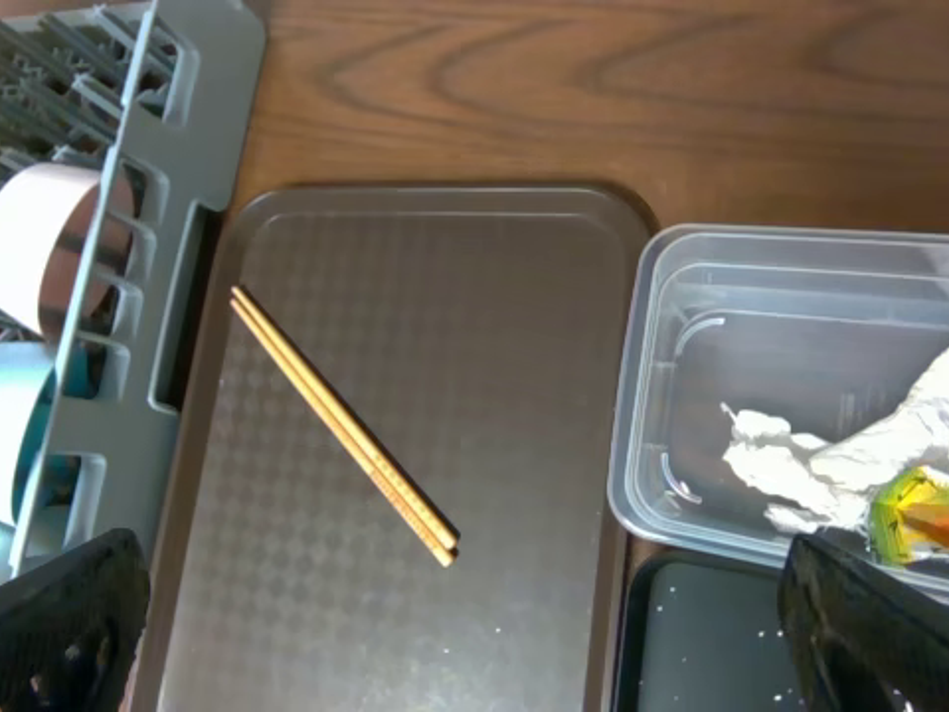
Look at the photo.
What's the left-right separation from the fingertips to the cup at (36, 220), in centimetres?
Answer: left: 24.3 cm
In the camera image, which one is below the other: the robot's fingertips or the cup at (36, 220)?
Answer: the robot's fingertips
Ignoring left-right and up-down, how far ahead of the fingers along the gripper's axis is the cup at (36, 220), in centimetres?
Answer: 29.1 cm
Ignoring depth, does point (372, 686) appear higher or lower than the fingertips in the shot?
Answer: lower
